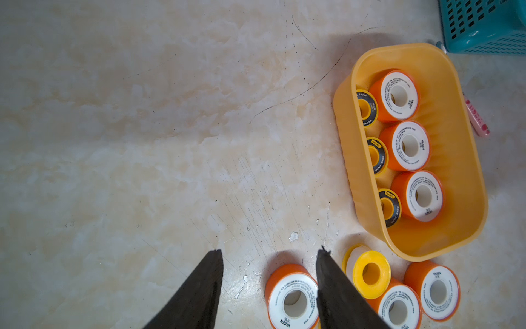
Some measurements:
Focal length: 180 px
The yellow-orange storage box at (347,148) right of the gripper? (yes/no) -> Yes.
Looking down the gripper's axis, how far ahead of the tips is the yellow-orange storage box (mm)? Roughly is fine. Number only. -> 161
